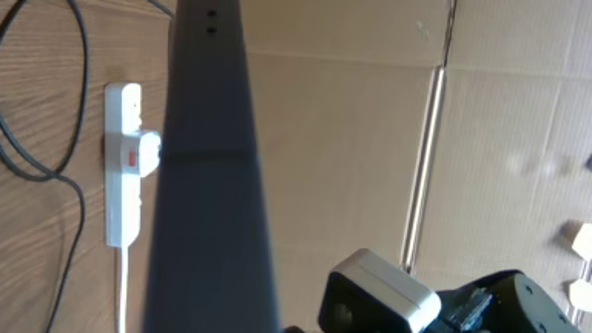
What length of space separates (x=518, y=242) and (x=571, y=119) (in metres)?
0.235

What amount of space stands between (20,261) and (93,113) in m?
0.186

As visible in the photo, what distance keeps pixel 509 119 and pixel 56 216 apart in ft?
2.528

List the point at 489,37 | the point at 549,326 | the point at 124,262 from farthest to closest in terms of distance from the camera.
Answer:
the point at 489,37, the point at 124,262, the point at 549,326

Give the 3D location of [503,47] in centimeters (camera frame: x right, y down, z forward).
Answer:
(34.6, -20.3, 90.7)

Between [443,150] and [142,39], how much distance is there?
57.5 cm

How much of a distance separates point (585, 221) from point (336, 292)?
2.901 ft

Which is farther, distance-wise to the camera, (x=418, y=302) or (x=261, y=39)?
(x=261, y=39)

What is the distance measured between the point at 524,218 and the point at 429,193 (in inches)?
6.70

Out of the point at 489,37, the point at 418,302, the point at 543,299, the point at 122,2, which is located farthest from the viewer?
the point at 489,37

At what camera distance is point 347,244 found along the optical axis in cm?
101.1

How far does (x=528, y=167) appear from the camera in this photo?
3.115 feet

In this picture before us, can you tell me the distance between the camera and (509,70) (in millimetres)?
915

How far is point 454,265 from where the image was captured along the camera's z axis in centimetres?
100.4

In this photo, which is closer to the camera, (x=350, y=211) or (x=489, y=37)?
(x=489, y=37)

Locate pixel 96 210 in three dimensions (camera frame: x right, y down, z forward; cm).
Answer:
(-23.8, 5.3, 56.9)

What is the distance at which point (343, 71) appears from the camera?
3.079ft

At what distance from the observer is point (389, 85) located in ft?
3.075

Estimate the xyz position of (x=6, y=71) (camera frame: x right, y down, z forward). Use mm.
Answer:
(-235, -78, 377)

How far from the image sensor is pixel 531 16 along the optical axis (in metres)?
0.892

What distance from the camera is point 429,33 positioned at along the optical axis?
912 millimetres

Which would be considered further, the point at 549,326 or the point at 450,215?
the point at 450,215

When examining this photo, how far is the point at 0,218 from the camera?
389 mm
